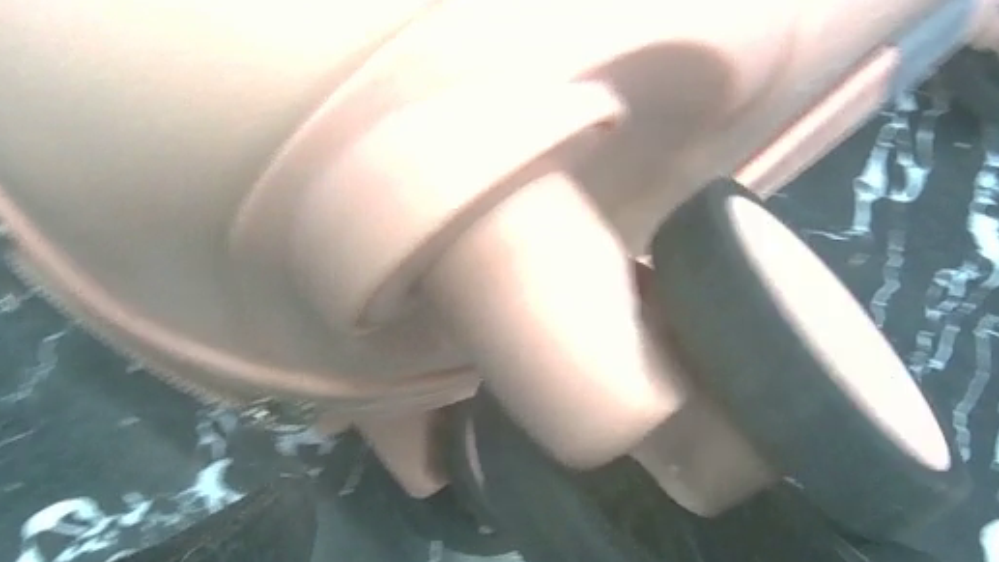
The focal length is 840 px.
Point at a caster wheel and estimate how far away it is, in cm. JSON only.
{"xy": [789, 354], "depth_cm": 10.2}
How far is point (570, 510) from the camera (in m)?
0.12
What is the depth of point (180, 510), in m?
0.27
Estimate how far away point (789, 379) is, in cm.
10.3
